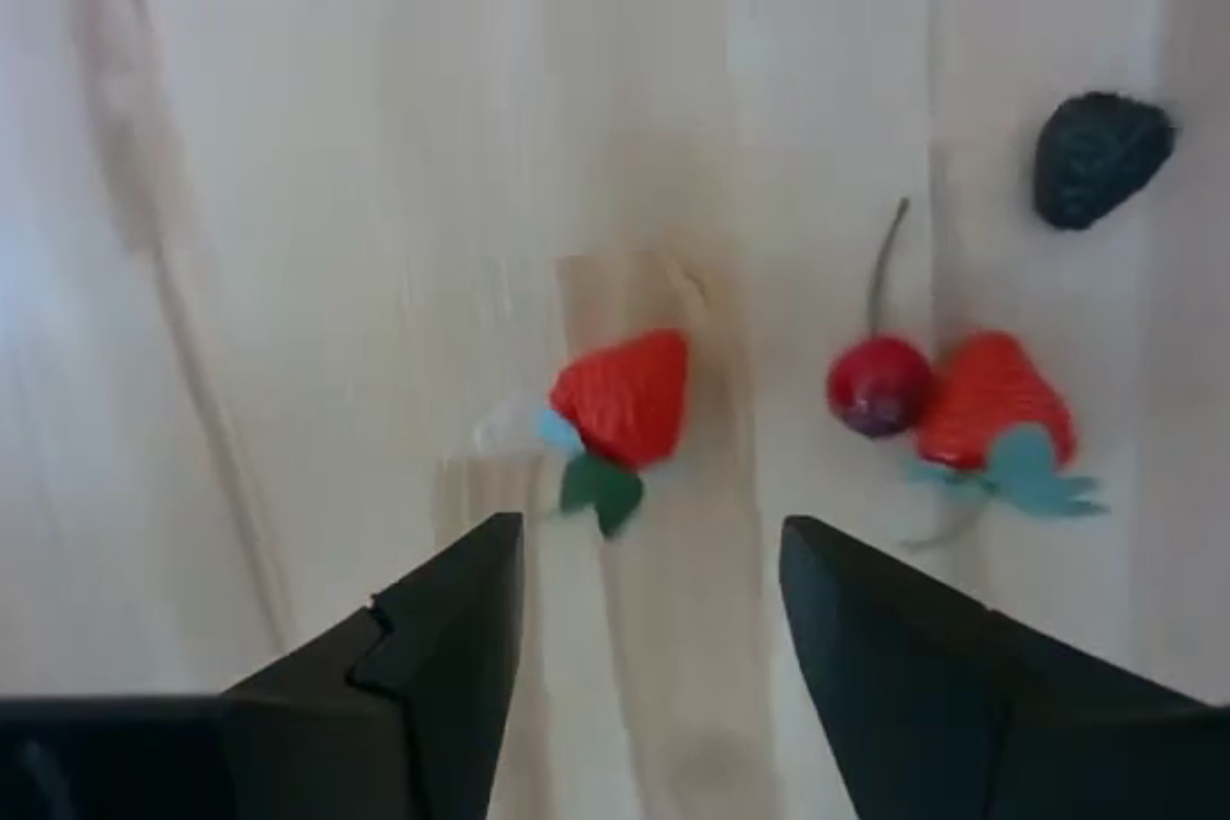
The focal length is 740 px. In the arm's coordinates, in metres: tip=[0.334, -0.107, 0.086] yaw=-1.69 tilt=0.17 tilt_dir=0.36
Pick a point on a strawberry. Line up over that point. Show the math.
Strawberry: at (622, 399)
Where the gripper would land: (654, 450)
Gap right in the image ≈ -0.007 m
Gap up in the image ≈ 0.011 m
Image right, in the arm's axes = (cos(yaw), sin(yaw)) = (cos(-1.69), sin(-1.69)) = (-0.119, -0.993)
Image up, in the arm's axes = (-sin(yaw), cos(yaw)) = (0.993, -0.119)
Move = gap right * image right + gap up * image up = -0.007 * (-0.119, -0.993) + 0.011 * (0.993, -0.119) = (0.012, 0.006) m
Target = tip + move = (0.334, -0.107) + (0.012, 0.006) = (0.346, -0.101) m
Length of the move = sqrt(0.012^2 + 0.006^2) = 0.013 m
Lined up before the move (within 0.02 m)? 0.013 < 0.02, so yes
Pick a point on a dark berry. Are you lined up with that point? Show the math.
Dark berry: at (1103, 158)
Where the gripper would land: (654, 450)
Gap right in the image ≈ 0.092 m
Gap up in the image ≈ 0.063 m
Image right, in the arm's axes = (cos(yaw), sin(yaw)) = (cos(-1.69), sin(-1.69)) = (-0.119, -0.993)
Image up, in the arm's axes = (-sin(yaw), cos(yaw)) = (0.993, -0.119)
Move = gap right * image right + gap up * image up = 0.092 * (-0.119, -0.993) + 0.063 * (0.993, -0.119) = (0.052, -0.099) m
Target = tip + move = (0.334, -0.107) + (0.052, -0.099) = (0.386, -0.206) m
Length of the move = sqrt(0.052^2 + (-0.099)^2) = 0.112 m
Lined up (within 0.02 m)? 0.112 >= 0.02, so no
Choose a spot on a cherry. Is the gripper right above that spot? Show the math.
Cherry: at (880, 381)
Where the gripper would land: (654, 450)
Gap right in the image ≈ 0.051 m
Gap up in the image ≈ 0.015 m
Image right, in the arm's axes = (cos(yaw), sin(yaw)) = (cos(-1.69), sin(-1.69)) = (-0.119, -0.993)
Image up, in the arm's axes = (-sin(yaw), cos(yaw)) = (0.993, -0.119)
Move = gap right * image right + gap up * image up = 0.051 * (-0.119, -0.993) + 0.015 * (0.993, -0.119) = (0.009, -0.052) m
Target = tip + move = (0.334, -0.107) + (0.009, -0.052) = (0.343, -0.159) m
Length of the move = sqrt(0.009^2 + (-0.052)^2) = 0.053 m
Lined up (within 0.02 m)? 0.053 >= 0.02, so no
